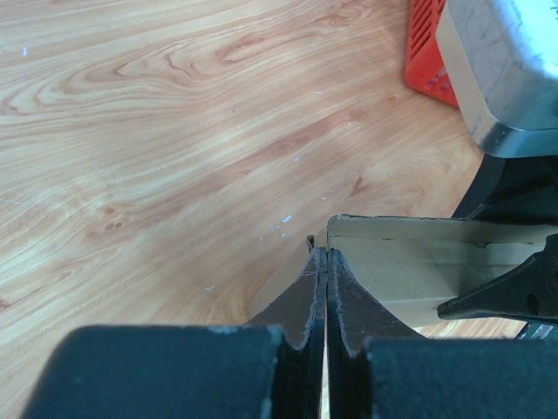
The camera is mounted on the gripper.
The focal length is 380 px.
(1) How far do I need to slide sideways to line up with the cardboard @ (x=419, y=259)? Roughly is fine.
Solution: Right 4 centimeters.
